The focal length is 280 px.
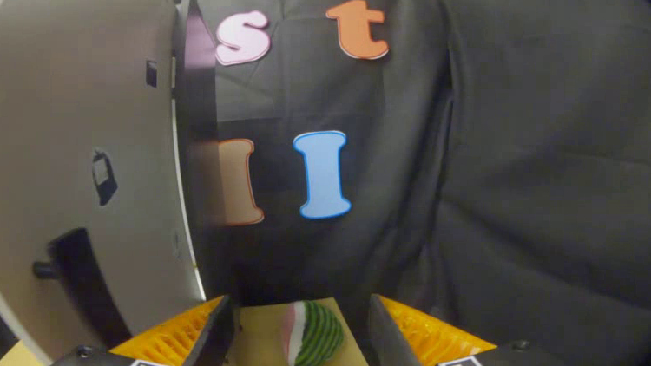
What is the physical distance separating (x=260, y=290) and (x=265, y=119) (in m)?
0.695

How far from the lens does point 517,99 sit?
0.564 m

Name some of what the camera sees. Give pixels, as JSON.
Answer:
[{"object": "shoe cabinet door", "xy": [75, 153]}]

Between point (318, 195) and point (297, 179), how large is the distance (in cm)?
8.8

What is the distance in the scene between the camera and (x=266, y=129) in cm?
85.8

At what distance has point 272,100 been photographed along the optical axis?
2.762 ft

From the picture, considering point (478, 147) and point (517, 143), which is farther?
point (478, 147)

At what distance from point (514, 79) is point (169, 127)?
2.498ft

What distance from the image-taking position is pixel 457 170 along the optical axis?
83.8cm

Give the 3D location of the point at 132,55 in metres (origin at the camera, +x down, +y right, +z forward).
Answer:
(-0.163, -0.206, 0.226)

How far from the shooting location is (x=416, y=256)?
98.8 centimetres

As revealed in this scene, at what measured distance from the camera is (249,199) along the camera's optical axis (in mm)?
887

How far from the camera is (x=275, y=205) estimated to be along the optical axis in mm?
905

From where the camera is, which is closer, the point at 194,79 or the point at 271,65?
the point at 194,79

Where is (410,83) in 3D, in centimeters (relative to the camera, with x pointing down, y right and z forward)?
(-36.8, 27.7, 84.2)

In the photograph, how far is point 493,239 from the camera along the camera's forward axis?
68.5 cm

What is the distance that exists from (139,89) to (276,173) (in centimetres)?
63.7

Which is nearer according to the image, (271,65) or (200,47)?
(200,47)
